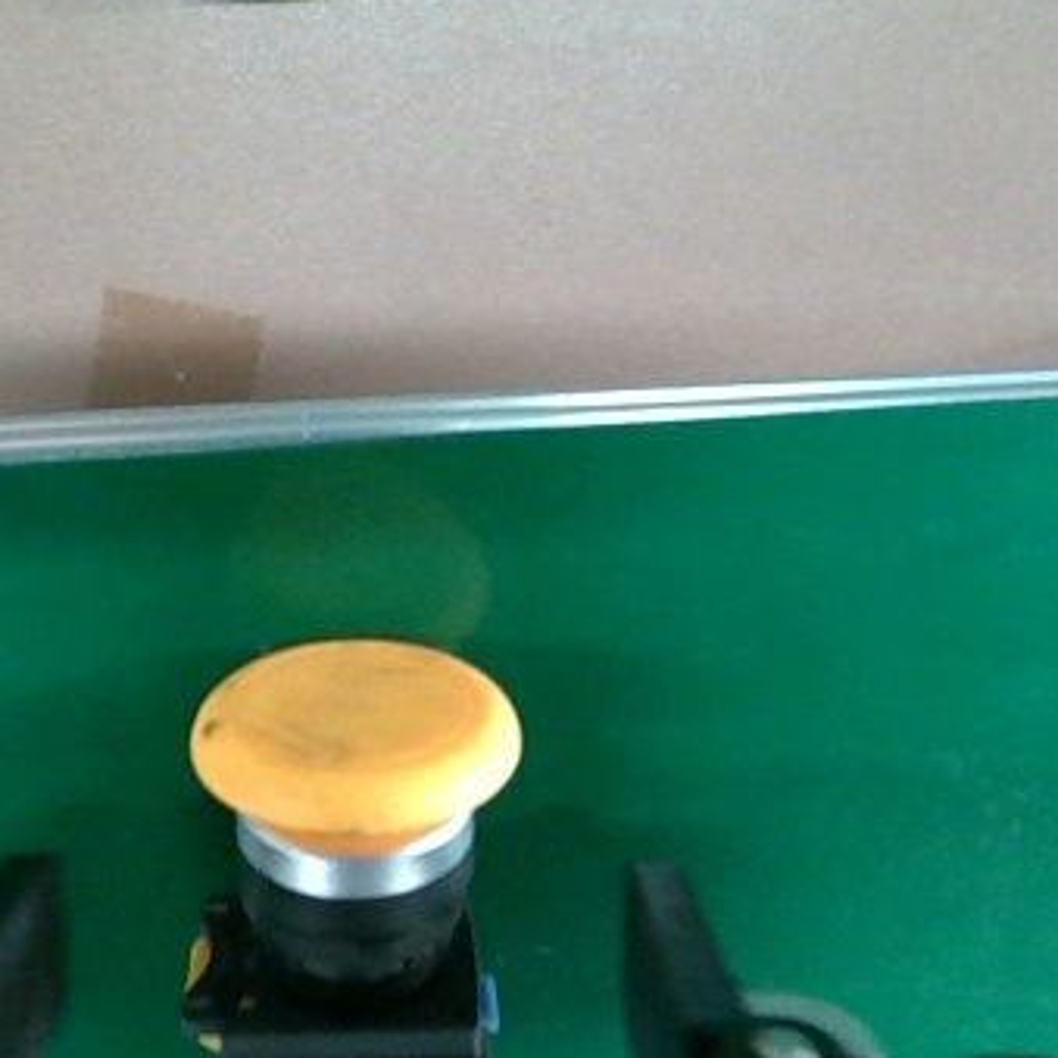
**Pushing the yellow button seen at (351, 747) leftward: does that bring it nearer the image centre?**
no

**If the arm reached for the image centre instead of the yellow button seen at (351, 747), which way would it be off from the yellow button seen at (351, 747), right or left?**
right

